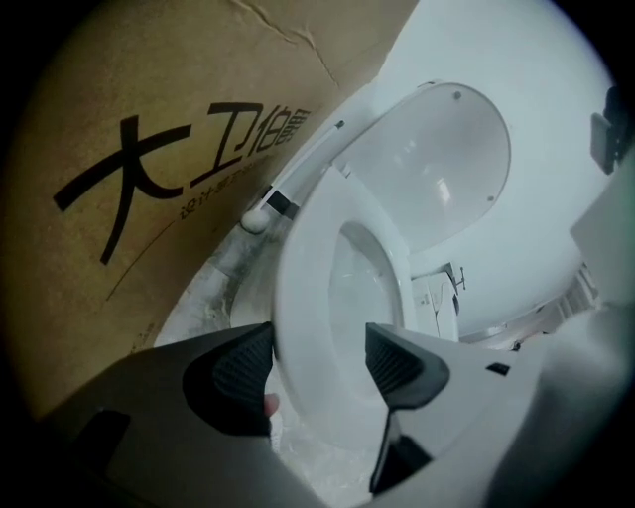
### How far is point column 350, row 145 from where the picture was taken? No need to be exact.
25 centimeters

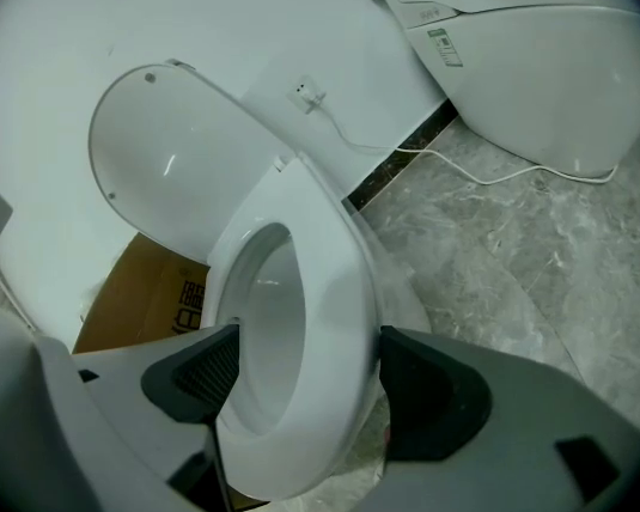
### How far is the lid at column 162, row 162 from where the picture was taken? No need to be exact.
24 centimeters

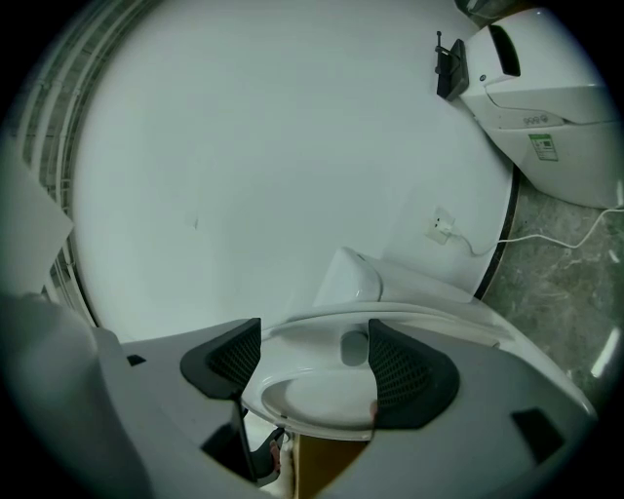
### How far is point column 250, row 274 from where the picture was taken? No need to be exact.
34 centimeters

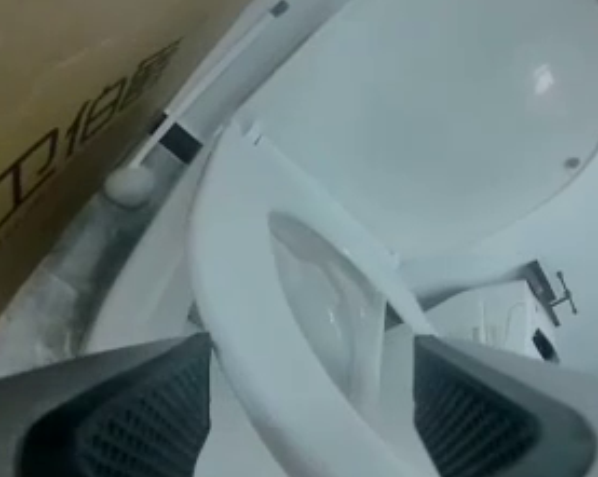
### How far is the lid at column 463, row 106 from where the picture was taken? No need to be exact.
30 centimeters

